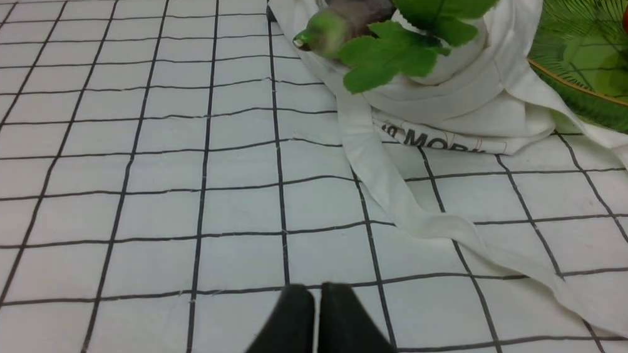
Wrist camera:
[request] What is the depth value of the spot at pixel column 384, row 92 (centimetres)? A rough figure will do. Reply in plain English.
[reply] The image puts the spot at pixel column 384, row 92 at a depth of 36 cm.
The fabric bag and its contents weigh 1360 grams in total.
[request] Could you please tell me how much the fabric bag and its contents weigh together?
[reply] The fabric bag and its contents weigh 1360 grams together.
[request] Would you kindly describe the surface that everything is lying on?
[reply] White cloth with black grid lines
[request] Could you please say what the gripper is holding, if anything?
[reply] Nothing
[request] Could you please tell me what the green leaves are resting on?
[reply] A white fabric bag
[request] What's the camera's distance to the spot at pixel column 432, row 0 (centimetres)? A rough figure will do. Reply in plain English.
[reply] The range from the camera to the spot at pixel column 432, row 0 is 27 cm.
[request] What's the z-distance of the spot at pixel column 397, row 2 from the camera (centimetres)? A rough figure will do. Reply in plain English.
[reply] The range from the camera to the spot at pixel column 397, row 2 is 29 cm.
[request] Tell me the distance between the camera and the bag at column 464, row 97. Measure in centimetres. A rough figure will do. Reply in plain English.
[reply] The image puts the bag at column 464, row 97 at a depth of 35 cm.
